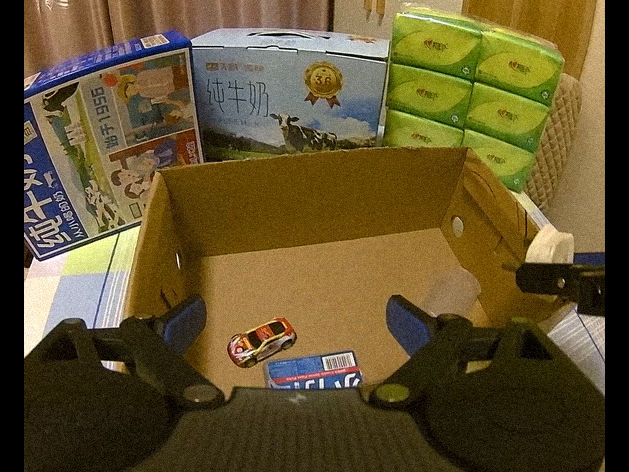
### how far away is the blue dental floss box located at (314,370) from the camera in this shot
27.3 cm.

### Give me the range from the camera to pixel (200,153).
38.4 cm.

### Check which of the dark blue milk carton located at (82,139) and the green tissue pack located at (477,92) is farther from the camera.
The green tissue pack.

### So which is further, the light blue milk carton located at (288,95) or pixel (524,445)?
The light blue milk carton located at (288,95).

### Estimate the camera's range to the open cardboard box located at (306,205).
34.5 cm.

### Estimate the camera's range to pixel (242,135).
43.5 cm.

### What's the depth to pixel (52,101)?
23.2 cm.

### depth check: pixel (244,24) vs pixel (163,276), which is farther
Pixel (244,24).

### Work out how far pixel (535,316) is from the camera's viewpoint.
24.7 cm.

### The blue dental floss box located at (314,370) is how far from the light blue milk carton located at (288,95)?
31.0 cm.

